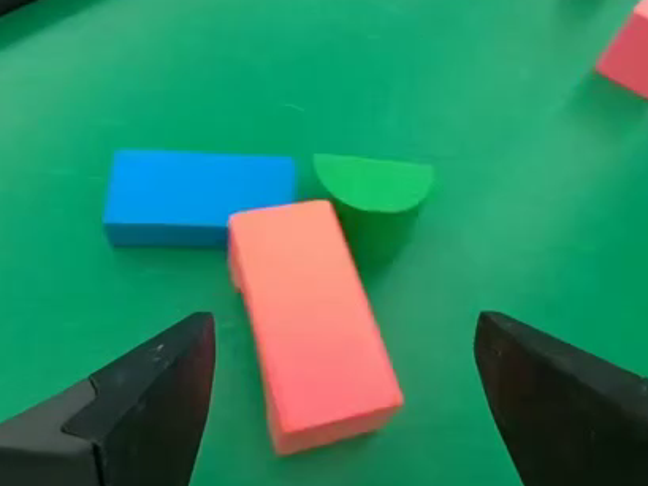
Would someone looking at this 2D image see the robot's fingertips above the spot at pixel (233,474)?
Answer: Yes.
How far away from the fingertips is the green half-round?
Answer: From the fingertips, the distance to the green half-round comes to 6.1 centimeters.
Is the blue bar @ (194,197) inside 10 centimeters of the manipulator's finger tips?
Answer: Yes.
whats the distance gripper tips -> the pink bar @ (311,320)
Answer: Distance from the claw tips to the pink bar @ (311,320) is estimated at 2.3 centimeters.
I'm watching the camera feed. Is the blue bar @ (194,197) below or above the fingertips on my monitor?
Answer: The blue bar @ (194,197) appears above the fingertips in the image.
